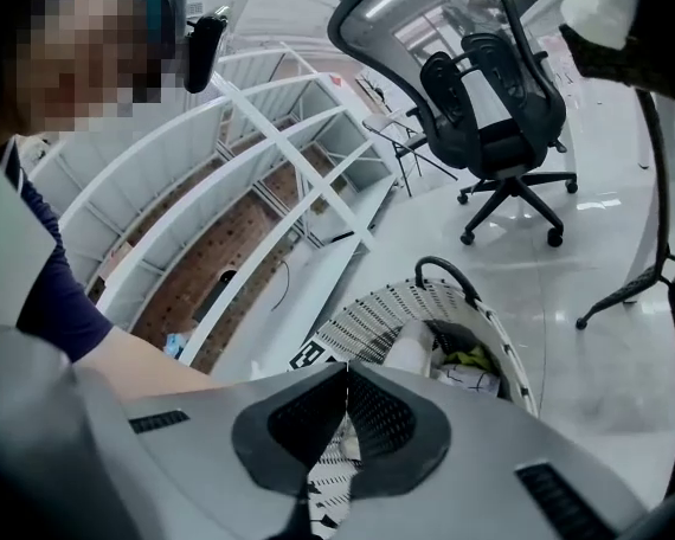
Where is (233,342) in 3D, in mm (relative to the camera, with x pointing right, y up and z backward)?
(-797, -551, -1211)

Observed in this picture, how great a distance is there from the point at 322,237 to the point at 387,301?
1466 mm

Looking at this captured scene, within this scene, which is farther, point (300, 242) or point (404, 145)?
point (300, 242)

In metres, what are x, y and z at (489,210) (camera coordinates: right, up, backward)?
(0.640, 0.259, -0.588)

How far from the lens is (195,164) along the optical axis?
3.432 feet

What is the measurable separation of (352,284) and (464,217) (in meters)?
0.79

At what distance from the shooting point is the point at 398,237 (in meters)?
1.15

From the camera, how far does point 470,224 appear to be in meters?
0.64

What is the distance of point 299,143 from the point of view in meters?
1.44

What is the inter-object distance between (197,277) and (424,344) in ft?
4.68

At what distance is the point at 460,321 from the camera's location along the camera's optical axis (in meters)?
0.29

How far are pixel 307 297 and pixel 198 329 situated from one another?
616 millimetres

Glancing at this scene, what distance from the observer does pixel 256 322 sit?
51.82 inches

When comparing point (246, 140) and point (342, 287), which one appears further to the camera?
point (246, 140)

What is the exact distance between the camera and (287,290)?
4.648 feet

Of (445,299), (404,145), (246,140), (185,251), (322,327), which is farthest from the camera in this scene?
(246,140)

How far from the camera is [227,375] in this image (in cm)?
107.8

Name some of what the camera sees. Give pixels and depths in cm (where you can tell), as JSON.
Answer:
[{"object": "office chair", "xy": [494, 100]}, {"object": "basket", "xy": [370, 312], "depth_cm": 38.9}]
